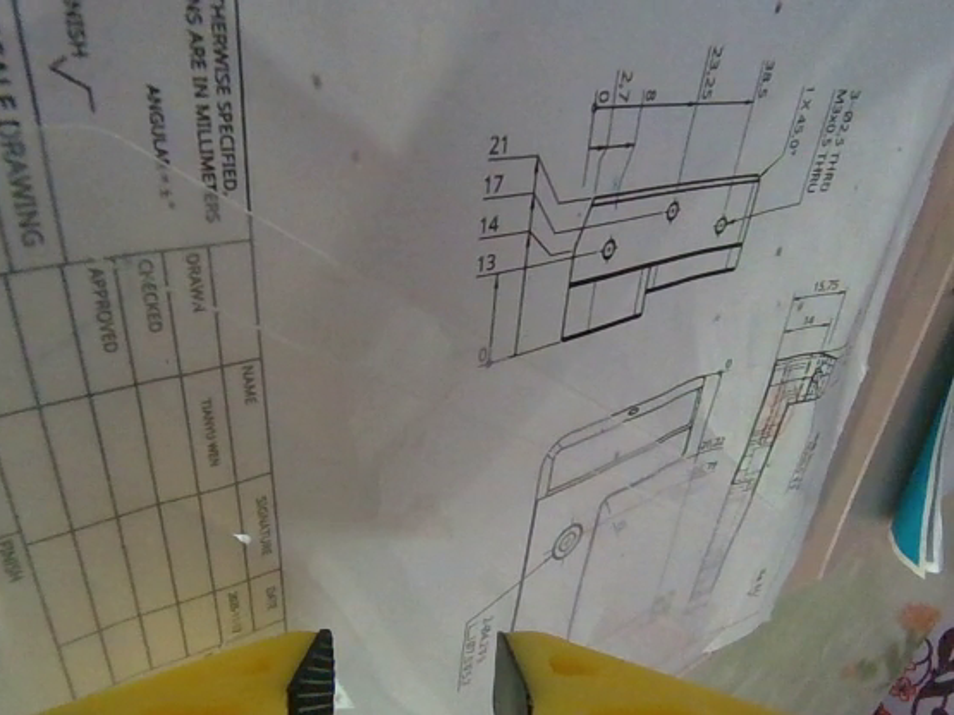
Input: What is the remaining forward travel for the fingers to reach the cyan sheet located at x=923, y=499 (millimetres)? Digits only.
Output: 122
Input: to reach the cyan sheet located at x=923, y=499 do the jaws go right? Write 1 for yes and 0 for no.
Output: 1
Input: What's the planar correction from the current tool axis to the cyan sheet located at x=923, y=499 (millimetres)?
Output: right: 176, down: 66
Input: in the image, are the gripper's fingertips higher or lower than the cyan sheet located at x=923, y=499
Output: lower
